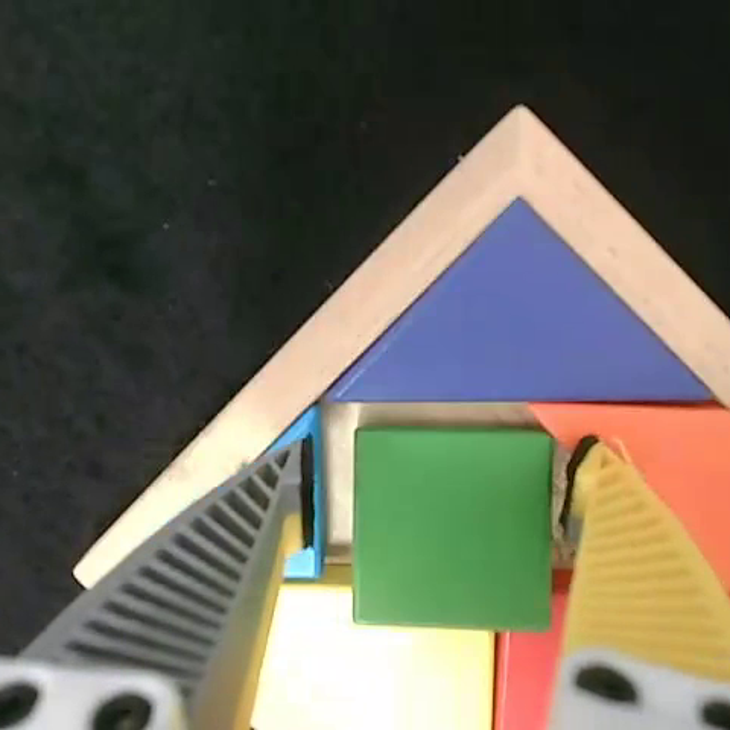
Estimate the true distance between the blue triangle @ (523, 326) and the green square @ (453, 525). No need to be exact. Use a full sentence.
From the blue triangle @ (523, 326) to the green square @ (453, 525) it is 4 centimetres.

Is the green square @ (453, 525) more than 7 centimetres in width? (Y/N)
N

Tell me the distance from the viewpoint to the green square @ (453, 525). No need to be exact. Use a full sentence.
The green square @ (453, 525) sits 13 centimetres from the camera.

